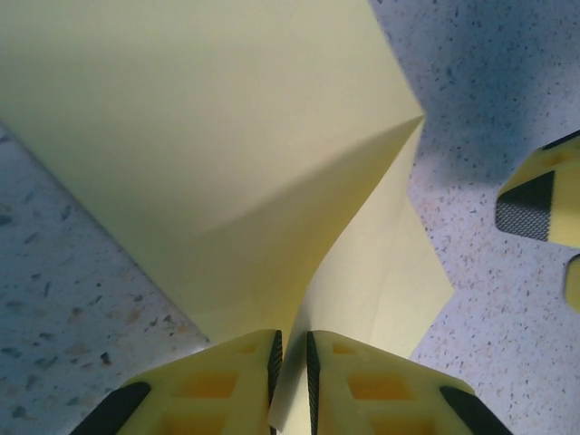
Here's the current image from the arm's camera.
The camera is separated from the sheet at (x=209, y=137) by 10 cm.
The photo places pixel (x=317, y=296) at a depth of 13 cm.
The z-distance from the camera to pixel (x=248, y=31) is 11 cm.
